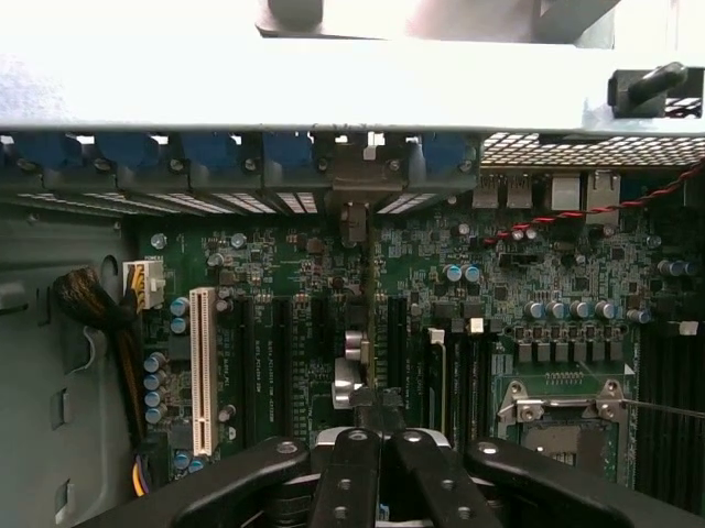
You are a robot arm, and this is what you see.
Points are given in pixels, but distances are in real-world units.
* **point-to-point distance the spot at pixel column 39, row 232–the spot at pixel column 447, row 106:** 6 inches
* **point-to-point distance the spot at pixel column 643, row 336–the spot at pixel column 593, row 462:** 3 inches
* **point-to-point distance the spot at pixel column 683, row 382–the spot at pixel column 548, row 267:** 4 inches
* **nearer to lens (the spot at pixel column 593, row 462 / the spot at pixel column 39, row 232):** the spot at pixel column 39, row 232
